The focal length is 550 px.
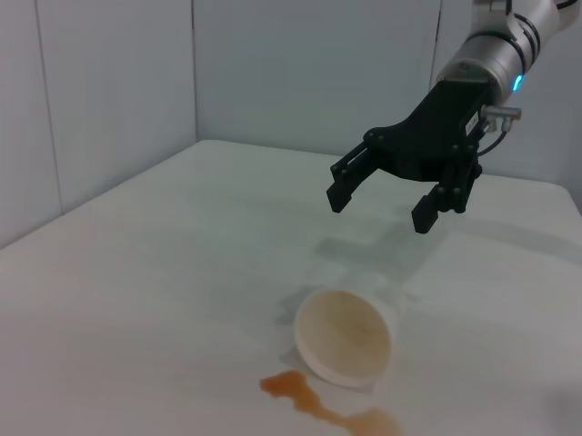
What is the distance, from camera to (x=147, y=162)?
80.6 cm

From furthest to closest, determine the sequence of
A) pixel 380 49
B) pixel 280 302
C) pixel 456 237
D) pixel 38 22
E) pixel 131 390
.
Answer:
pixel 380 49
pixel 456 237
pixel 38 22
pixel 280 302
pixel 131 390

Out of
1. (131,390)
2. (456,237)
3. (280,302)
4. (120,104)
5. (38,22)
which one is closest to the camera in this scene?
(131,390)

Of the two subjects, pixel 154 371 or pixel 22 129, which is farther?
pixel 22 129

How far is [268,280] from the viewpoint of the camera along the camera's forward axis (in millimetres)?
521

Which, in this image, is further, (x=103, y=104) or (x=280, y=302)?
(x=103, y=104)

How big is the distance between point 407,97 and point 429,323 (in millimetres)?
475

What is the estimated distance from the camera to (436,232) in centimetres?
65.2

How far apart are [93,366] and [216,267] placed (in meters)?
0.170

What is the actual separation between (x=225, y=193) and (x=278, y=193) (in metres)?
0.071

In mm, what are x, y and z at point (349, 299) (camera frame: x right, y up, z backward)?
(49, -60, -419)

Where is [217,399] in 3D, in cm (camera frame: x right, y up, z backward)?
(-4.5, -11.9, -37.0)

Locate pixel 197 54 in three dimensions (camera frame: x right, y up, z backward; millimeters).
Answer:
(-141, 271, -903)

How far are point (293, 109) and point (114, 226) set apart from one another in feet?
1.320

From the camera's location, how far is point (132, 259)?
0.542 m

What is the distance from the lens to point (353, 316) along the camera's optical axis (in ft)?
1.370

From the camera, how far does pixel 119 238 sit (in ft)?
1.910

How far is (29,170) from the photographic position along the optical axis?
569 millimetres

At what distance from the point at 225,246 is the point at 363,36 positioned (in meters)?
0.431

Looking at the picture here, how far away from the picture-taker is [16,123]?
54.2 cm

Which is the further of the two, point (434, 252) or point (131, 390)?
point (434, 252)

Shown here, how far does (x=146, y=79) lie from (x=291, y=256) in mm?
364

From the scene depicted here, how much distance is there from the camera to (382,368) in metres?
0.401
